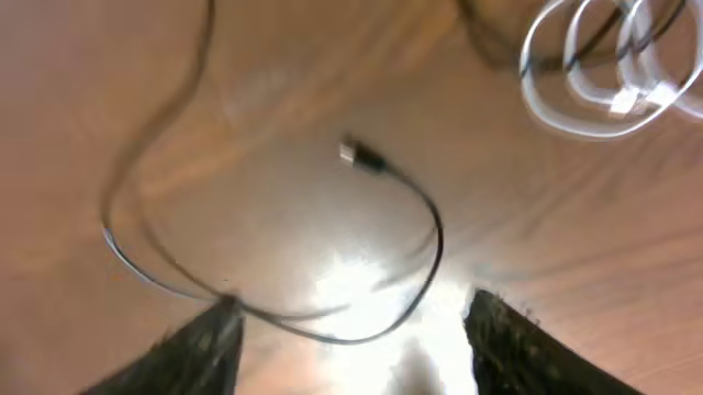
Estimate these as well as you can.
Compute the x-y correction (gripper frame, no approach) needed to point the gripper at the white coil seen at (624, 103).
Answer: right: 8.5 in, up: 0.9 in
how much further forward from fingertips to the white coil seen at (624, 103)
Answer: 8.4 in
